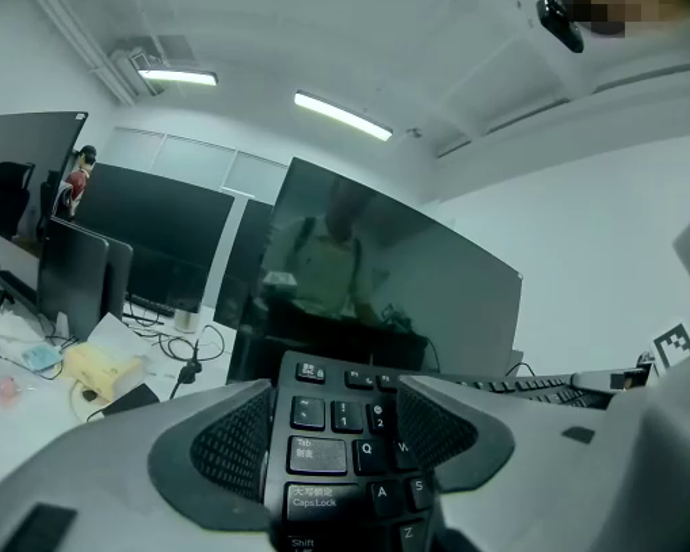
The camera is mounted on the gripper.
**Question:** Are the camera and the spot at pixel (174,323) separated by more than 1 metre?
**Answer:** No

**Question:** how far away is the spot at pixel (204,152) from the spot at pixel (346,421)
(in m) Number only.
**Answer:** 3.3

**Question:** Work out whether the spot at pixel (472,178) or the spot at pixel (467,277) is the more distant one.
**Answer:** spot at pixel (472,178)

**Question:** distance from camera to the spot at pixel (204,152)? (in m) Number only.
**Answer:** 2.2

